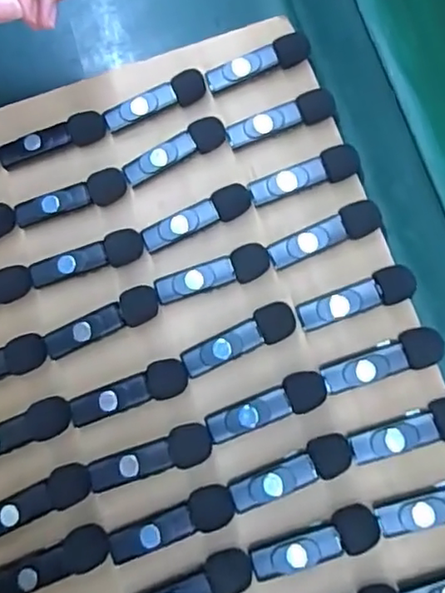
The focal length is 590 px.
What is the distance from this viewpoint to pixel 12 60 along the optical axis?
15.14 inches

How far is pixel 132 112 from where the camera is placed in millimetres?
330

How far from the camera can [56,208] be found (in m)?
0.332

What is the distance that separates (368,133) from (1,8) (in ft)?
0.850

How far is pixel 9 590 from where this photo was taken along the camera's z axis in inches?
13.08

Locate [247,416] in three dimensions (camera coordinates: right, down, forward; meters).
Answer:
(0.011, 0.056, 0.330)

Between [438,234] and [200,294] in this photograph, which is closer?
[200,294]

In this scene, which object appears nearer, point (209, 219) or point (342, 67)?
point (209, 219)

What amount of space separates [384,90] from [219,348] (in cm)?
22.1

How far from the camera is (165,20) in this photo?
0.399 meters

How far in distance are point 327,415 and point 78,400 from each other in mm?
134

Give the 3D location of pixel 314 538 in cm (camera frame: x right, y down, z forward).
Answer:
(4.3, 11.2, 33.2)

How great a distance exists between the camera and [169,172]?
0.347m

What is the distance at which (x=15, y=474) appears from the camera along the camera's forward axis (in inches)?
13.45

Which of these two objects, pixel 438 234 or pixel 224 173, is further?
pixel 438 234

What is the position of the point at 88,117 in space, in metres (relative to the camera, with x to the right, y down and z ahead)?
(-0.080, -0.107, 0.331)

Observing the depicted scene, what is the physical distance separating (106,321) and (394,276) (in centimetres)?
15.9

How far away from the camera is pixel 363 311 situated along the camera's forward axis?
0.335 m

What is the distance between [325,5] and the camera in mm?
395

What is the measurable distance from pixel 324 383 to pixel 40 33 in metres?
0.296

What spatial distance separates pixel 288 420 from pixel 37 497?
0.450 feet
